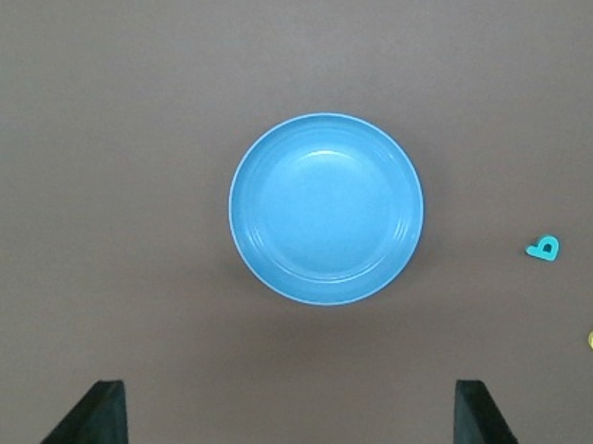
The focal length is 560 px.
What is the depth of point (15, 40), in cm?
58.3
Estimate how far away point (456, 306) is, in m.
0.598
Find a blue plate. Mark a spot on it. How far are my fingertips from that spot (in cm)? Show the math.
Where the fingertips would meet: at (291, 393), depth ≈ 16.4 cm
Blue plate: at (327, 204), depth ≈ 58.6 cm
Forward = object depth - fingertip depth = 58.6 - 16.4 = 42.2 cm
Right of the fingertips ≈ 1.1 cm
Down from the fingertips ≈ -4.0 cm
Distance = √(forward² + right² + down²) = √(42.2² + 1.1² + (-4.0)²) = 42.4 cm
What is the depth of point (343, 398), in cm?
61.0
